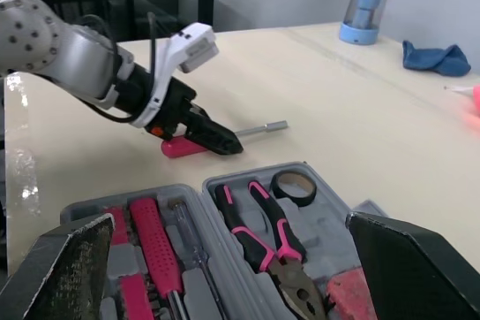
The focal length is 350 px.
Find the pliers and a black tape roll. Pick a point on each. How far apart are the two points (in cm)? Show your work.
Pliers: pixel (298, 291), depth ≈ 24.8 cm
Black tape roll: pixel (284, 177), depth ≈ 34.5 cm
Offset in the image plane ≈ 9.0 cm
Depth offset = 34.5 - 24.8 = 9.7 cm
Distance = sqrt(offset in the image plane^2 + depth offset^2) = sqrt(9.0^2 + 9.7^2) = 13.2 cm
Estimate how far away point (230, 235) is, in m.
0.282
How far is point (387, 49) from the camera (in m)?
0.734
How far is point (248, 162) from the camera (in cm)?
39.3
